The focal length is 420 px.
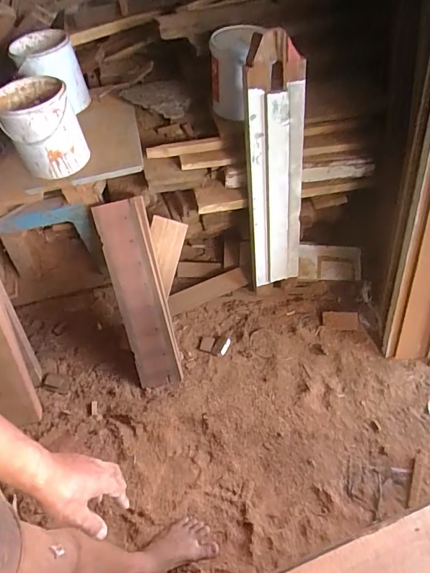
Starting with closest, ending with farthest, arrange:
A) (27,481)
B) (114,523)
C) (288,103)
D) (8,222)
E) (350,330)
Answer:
(27,481) → (288,103) → (114,523) → (8,222) → (350,330)

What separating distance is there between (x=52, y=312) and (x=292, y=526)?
1020 mm

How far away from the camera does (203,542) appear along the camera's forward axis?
1085 mm

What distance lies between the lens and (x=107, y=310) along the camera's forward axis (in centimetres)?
147.8

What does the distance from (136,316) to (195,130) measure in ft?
2.002

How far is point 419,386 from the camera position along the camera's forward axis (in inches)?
49.98

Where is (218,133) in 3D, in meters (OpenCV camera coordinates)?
(0.010, -0.459, 1.261)

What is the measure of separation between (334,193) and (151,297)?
0.662 metres

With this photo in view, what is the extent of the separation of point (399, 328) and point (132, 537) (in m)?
0.967

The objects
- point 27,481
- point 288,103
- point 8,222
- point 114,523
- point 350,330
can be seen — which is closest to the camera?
point 27,481

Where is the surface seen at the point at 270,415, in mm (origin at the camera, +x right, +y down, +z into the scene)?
(165, 384, 1250)

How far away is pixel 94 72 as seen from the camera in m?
1.531

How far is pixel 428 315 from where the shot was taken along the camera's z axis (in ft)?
4.155

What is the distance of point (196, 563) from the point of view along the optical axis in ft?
3.469

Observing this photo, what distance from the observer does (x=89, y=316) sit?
148.4cm

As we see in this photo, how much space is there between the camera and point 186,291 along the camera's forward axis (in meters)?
1.496

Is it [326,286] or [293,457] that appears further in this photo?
[326,286]

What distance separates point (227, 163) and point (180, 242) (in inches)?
10.83

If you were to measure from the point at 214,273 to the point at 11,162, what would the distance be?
2.401ft

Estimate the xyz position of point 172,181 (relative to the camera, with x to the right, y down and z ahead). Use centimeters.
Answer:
(-12.4, -30.8, 122.9)

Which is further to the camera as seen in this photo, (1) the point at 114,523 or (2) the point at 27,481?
(1) the point at 114,523

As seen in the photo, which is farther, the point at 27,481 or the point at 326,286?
the point at 326,286

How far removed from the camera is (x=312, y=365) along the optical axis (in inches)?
53.03
